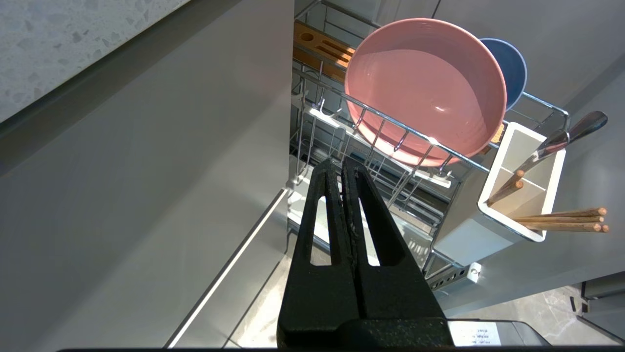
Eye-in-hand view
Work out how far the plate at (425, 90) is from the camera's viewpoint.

17.5 inches from the camera.

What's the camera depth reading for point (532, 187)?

About 15.4 inches from the camera.

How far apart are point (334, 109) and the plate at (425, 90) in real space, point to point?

About 6.1 inches apart.

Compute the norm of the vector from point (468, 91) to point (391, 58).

Just about 4.4 inches.

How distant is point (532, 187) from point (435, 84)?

7.1 inches

